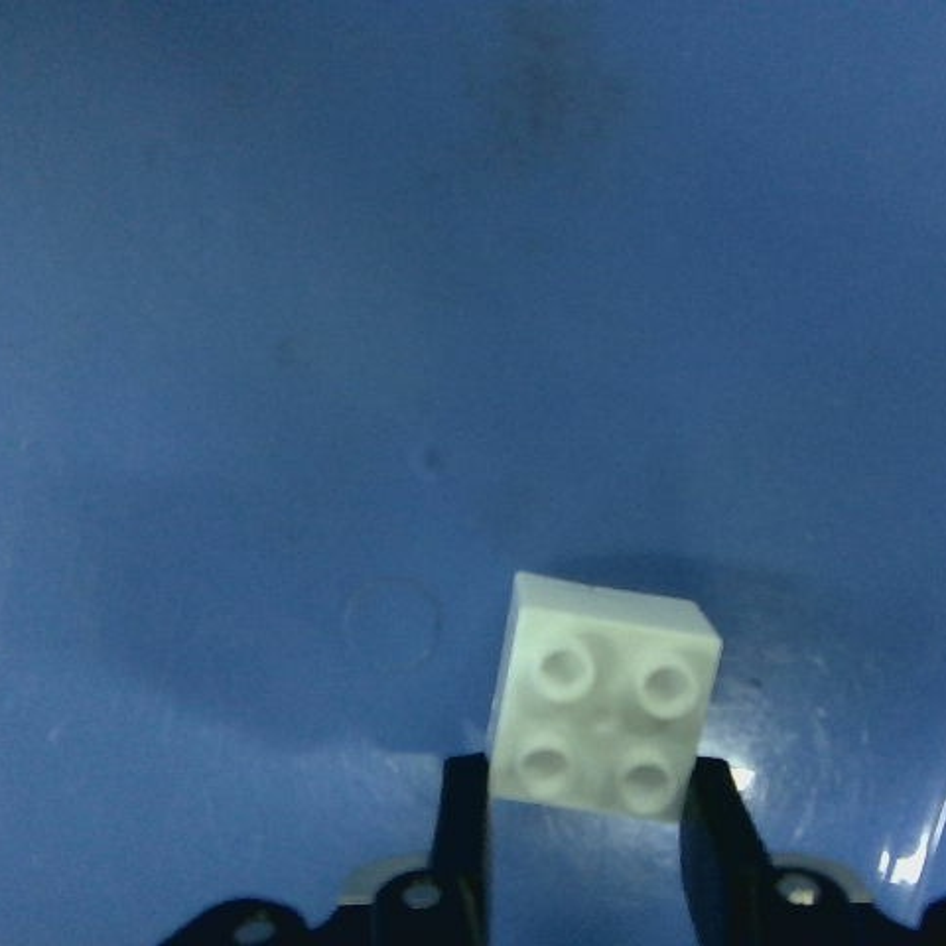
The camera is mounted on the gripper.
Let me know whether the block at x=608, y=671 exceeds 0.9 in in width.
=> Yes
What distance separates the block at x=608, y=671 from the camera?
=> 14.2 cm
